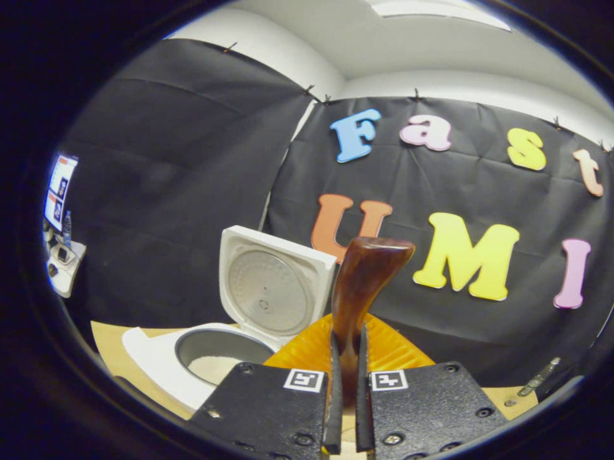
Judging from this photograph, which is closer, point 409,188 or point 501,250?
point 501,250

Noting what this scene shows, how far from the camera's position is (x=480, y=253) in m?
0.53

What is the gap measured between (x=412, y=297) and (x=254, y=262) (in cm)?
55.9

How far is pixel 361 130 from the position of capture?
3.014 feet

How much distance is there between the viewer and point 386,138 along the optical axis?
0.85 metres

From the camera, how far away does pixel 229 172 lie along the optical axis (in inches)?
33.41

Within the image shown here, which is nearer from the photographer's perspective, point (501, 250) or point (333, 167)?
point (501, 250)

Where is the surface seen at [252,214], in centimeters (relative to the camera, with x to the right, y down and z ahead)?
(-25.6, -7.9, 94.7)

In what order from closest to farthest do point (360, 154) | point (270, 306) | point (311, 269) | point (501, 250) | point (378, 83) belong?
1. point (311, 269)
2. point (270, 306)
3. point (501, 250)
4. point (360, 154)
5. point (378, 83)

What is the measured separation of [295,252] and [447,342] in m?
0.66

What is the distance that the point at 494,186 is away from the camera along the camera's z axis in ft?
1.77

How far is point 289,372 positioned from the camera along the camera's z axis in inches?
2.50

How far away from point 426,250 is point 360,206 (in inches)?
12.98

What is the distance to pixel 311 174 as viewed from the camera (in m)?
0.97

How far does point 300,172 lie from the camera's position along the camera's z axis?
0.99 meters

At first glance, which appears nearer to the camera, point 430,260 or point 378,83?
point 430,260

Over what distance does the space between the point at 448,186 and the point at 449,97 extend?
80.1cm

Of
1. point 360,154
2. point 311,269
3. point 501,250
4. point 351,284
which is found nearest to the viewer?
point 351,284

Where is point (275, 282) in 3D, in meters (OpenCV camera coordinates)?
(-0.056, 0.100, 0.337)

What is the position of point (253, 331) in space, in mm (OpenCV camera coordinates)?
(-115, 224, 355)

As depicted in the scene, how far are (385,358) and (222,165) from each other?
3.086 feet

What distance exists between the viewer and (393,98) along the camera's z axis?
896 mm

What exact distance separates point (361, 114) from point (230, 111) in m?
0.70
